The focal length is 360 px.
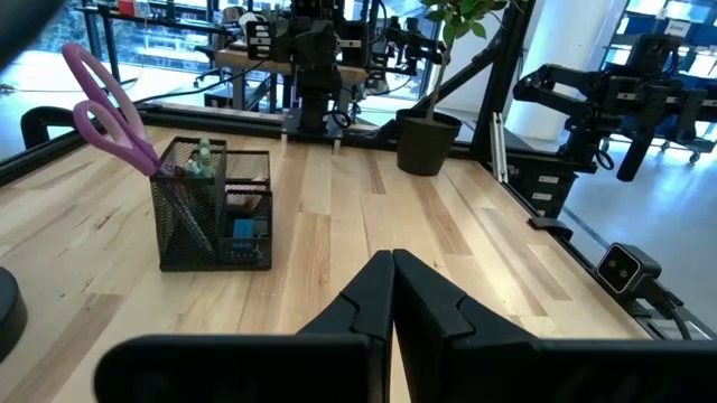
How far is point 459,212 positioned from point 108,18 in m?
4.330

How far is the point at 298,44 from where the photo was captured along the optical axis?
49.4cm

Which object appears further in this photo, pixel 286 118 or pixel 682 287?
pixel 682 287

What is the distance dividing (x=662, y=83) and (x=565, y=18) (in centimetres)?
340.0

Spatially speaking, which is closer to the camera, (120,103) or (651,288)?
(120,103)

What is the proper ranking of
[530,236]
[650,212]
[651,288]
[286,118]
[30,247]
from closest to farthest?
[30,247]
[651,288]
[530,236]
[286,118]
[650,212]

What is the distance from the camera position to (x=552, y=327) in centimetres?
35.0

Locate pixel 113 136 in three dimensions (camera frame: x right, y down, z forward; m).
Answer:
(-0.181, -0.051, 0.264)

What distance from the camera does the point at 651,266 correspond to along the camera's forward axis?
1.224 feet

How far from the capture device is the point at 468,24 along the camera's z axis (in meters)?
0.587

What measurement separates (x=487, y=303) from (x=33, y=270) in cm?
42.8

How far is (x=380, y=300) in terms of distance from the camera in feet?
0.236

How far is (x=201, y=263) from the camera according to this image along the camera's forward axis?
1.145 ft

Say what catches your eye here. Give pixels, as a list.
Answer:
- black wire-mesh organizer (184,224)

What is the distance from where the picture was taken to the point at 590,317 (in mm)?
370

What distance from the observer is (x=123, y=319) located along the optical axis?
289 mm

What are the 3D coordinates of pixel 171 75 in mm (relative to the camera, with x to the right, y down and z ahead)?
(-1993, -1368, 3796)

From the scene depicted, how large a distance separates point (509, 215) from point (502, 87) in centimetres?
29.2
